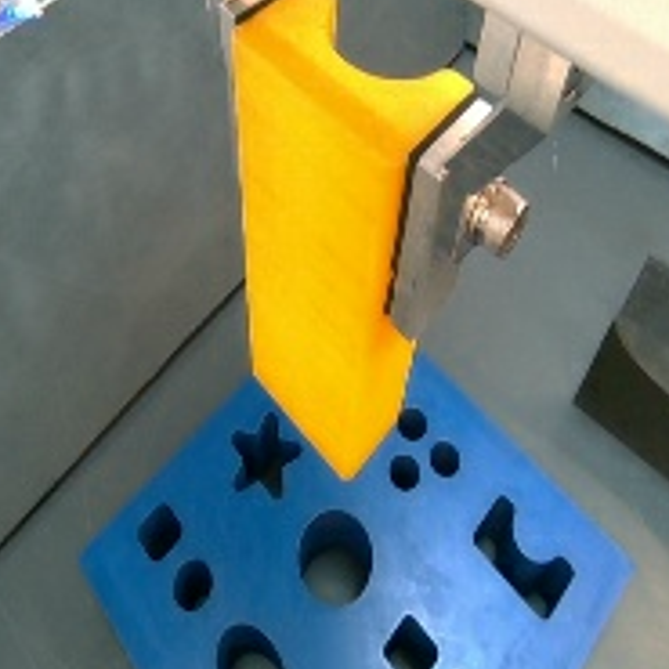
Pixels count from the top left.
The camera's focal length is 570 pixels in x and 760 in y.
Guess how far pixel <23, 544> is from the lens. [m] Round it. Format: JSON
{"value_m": 0.38}
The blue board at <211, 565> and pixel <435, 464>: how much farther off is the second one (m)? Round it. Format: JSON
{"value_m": 0.05}
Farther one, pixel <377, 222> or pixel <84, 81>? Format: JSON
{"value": "pixel <84, 81>"}
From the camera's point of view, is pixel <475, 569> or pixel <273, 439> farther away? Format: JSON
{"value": "pixel <273, 439>"}
